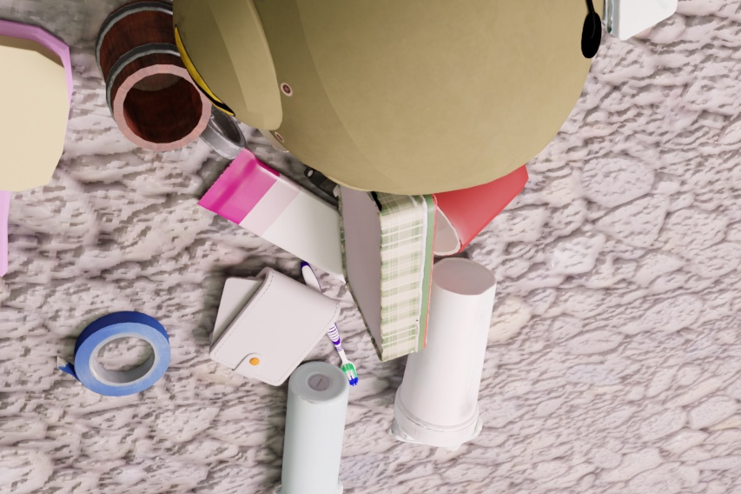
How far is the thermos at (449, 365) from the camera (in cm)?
86.4
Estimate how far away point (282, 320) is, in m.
0.769
